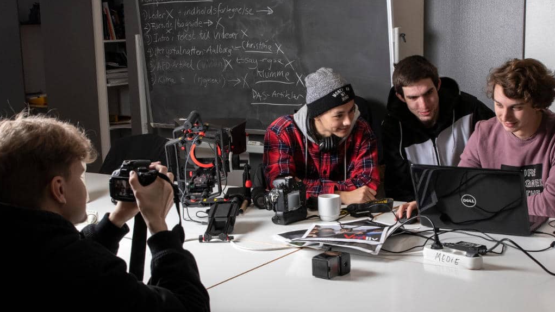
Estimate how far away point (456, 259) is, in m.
1.84
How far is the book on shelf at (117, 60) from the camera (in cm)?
514.1
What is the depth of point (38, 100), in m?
5.32
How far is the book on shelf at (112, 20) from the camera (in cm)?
500.8
